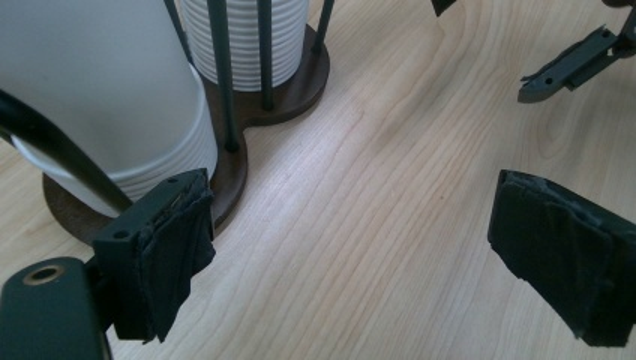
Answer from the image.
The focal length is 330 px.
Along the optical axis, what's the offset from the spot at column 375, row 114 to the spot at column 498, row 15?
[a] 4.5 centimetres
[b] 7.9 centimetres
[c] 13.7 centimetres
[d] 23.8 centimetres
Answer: b
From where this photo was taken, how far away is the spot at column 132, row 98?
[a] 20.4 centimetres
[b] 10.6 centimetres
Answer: b
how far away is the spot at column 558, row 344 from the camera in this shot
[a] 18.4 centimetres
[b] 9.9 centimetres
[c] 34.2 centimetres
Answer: a
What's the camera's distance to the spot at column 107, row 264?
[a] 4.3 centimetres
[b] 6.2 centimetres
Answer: b
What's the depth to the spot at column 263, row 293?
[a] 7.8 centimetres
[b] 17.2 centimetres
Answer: b
